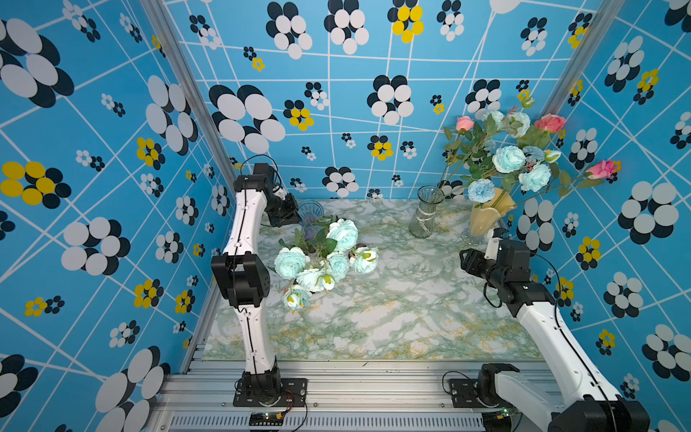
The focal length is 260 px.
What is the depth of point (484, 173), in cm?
77.6
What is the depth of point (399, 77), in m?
0.847
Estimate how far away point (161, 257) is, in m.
0.749
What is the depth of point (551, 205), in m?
0.927
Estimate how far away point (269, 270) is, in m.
1.018
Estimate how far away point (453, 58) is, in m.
0.822
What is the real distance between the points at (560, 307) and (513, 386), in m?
0.461
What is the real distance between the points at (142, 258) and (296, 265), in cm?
42.7
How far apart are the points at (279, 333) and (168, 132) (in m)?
0.695
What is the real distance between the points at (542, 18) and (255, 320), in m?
1.096
